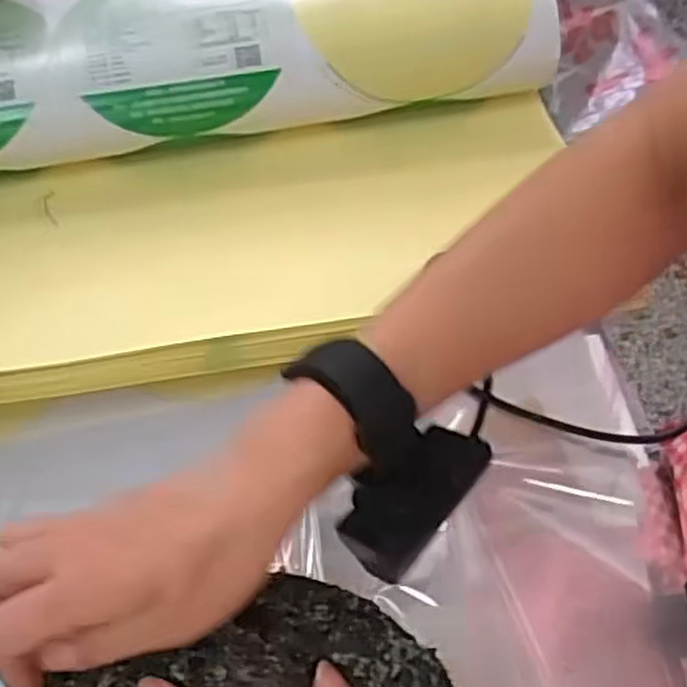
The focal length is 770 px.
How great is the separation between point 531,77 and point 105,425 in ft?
1.214

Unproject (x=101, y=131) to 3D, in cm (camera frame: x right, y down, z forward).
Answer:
(-16.4, -13.8, 52.3)

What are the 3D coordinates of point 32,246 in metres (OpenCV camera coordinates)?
(-0.207, -0.062, 0.503)

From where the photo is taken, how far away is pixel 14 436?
1.470ft

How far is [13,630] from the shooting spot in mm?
253

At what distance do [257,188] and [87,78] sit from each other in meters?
0.133

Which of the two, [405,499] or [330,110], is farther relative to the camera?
[330,110]

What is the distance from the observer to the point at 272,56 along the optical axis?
0.527m

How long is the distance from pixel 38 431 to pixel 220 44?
0.278m

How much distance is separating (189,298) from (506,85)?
266 millimetres

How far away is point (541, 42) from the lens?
558 mm

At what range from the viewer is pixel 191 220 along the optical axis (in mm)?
509

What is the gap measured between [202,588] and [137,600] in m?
0.023

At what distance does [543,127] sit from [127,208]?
0.291 metres

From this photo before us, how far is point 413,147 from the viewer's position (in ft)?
1.829

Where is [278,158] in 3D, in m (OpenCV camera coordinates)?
(-0.048, -0.123, 0.546)

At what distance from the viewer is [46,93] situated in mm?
513

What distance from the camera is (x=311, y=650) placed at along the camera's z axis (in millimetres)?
308

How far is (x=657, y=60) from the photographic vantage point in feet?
4.539
